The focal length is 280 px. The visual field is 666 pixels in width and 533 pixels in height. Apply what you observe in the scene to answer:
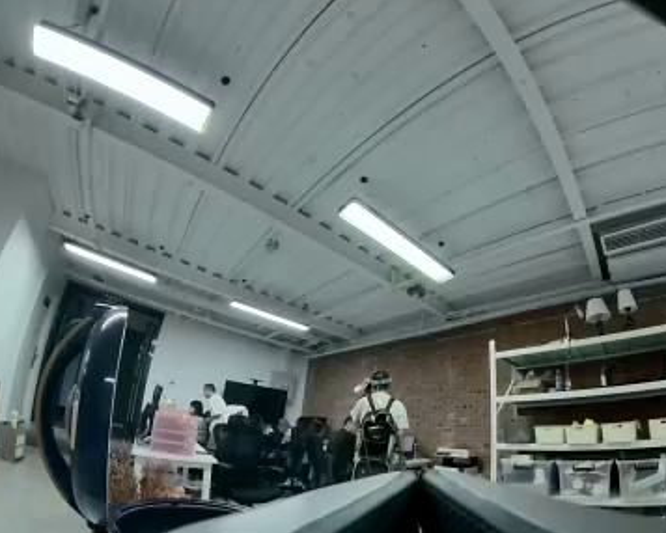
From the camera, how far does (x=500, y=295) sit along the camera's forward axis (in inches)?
127.25

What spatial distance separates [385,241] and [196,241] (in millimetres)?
2341

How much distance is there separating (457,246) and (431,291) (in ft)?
3.252

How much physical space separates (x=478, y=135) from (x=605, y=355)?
222.2 cm

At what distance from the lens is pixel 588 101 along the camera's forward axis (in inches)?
46.69

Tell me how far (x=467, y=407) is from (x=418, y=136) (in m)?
2.903

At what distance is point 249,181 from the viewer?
2486mm

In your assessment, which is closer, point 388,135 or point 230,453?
point 388,135

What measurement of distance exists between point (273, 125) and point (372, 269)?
1.663 metres

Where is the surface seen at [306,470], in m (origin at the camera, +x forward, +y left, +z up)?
(3.261, 0.507, -2.711)

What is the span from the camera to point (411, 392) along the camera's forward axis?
3.543 metres

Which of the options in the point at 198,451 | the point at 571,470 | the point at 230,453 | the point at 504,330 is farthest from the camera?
the point at 504,330

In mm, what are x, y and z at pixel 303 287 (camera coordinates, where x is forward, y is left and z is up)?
(4055, 421, -292)

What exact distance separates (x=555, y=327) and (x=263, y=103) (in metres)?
3.379

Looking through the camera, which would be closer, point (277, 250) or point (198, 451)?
point (198, 451)

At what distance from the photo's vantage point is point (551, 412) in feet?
6.436

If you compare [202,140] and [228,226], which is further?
[228,226]

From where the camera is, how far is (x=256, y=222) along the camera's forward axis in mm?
2970

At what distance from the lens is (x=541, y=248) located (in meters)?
2.337

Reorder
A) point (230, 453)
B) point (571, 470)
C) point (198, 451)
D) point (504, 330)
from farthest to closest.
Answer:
1. point (504, 330)
2. point (230, 453)
3. point (198, 451)
4. point (571, 470)

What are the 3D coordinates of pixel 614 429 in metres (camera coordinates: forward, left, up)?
(1.076, -1.903, -1.052)

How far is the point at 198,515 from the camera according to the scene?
378 mm

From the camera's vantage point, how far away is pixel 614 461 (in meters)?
1.001
